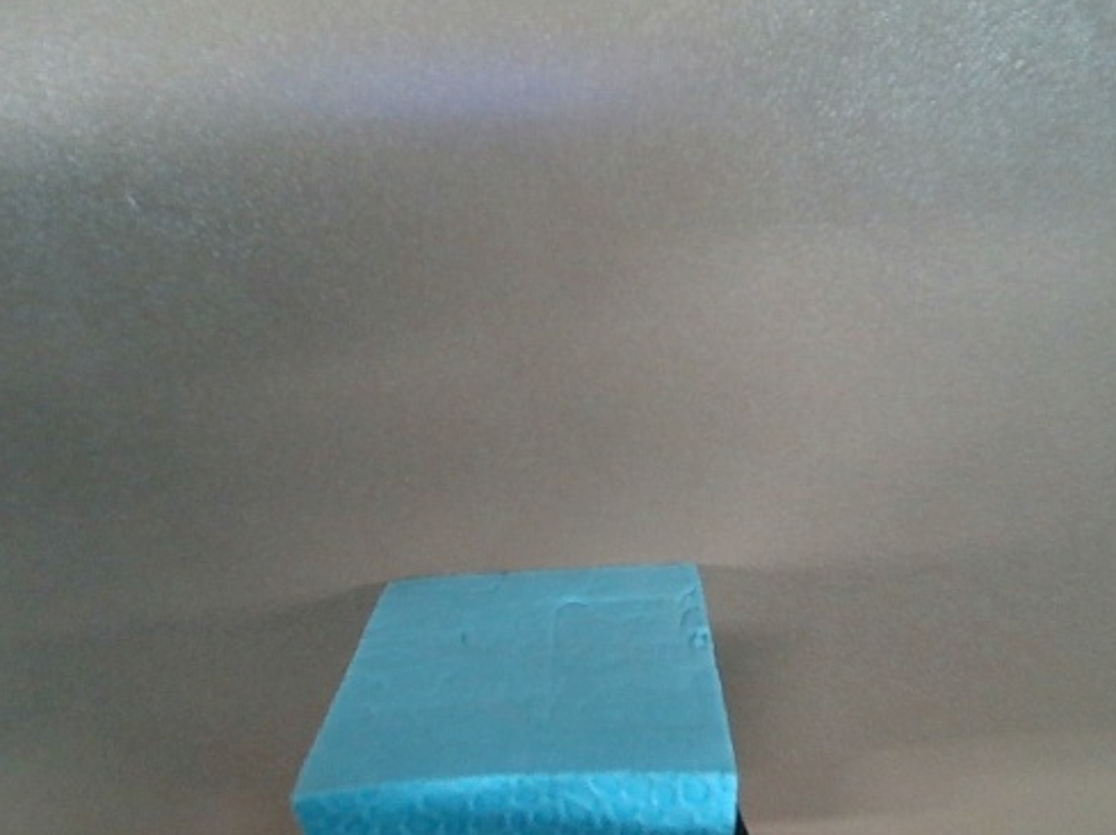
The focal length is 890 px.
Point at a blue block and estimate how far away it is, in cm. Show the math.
Location: (516, 797)
Opposite edges: (295, 800), (735, 796)
Span in pixels = √((735 - 295)² + (800 - 796)²) = 440 px
Actual span ≈ 5.6 cm
Distance = focal length × actual span / span in pixels = 890 × 5.6 / 440 = 11.3 cm
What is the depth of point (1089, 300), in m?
0.147
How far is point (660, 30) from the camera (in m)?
0.134
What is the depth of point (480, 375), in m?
0.155
